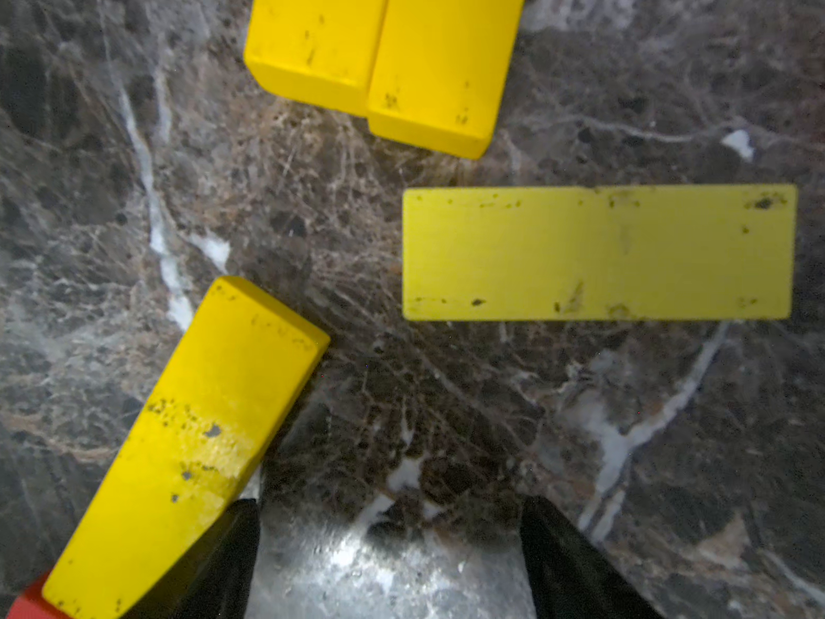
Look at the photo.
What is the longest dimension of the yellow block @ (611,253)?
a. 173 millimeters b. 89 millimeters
b

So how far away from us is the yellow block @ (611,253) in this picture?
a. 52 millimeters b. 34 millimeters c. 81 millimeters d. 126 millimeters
c

